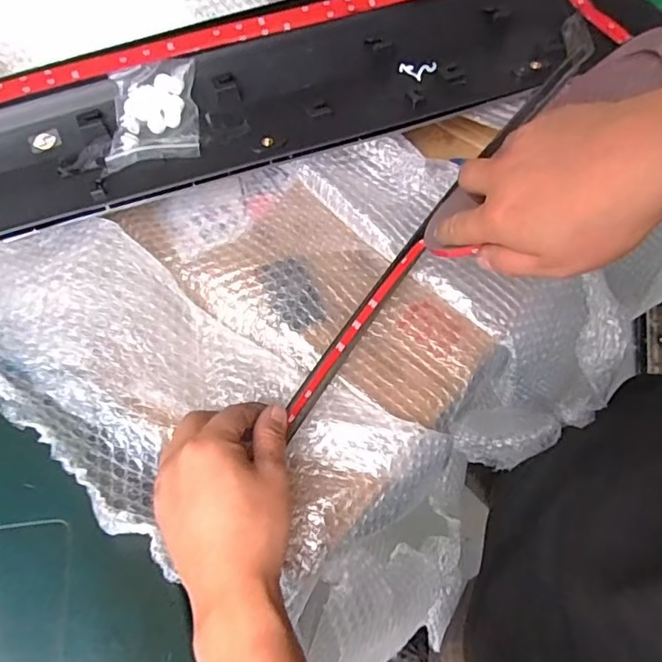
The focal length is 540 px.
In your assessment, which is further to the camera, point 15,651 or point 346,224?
point 346,224

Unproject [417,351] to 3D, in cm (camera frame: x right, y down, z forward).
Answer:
(6.8, 1.6, 42.6)

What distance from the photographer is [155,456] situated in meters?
0.371

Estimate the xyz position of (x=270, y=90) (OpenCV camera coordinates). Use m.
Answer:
(-0.056, -0.224, 0.507)

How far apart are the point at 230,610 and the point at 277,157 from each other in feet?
1.159

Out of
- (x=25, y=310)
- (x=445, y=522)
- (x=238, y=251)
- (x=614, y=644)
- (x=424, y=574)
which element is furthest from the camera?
(x=445, y=522)

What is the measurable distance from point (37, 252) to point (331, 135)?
26.2cm

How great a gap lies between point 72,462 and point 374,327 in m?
0.232

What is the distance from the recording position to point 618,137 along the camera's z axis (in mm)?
244

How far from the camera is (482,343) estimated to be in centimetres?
43.1

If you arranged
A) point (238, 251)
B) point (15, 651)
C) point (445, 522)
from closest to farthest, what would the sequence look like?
point (15, 651) < point (238, 251) < point (445, 522)

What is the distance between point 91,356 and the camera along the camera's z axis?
0.375 metres

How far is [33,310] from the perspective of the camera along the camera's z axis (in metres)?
0.387

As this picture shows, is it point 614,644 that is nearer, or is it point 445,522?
point 614,644

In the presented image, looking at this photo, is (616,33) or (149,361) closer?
(149,361)

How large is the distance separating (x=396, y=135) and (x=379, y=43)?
0.097 metres

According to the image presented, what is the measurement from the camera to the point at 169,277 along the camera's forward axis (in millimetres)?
424

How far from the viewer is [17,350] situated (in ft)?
1.217

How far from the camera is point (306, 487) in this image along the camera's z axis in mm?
365

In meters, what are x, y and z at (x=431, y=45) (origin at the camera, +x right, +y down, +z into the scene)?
(0.097, -0.275, 0.525)

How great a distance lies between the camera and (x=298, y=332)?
41.6cm

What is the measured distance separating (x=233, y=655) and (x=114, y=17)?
21.82 inches
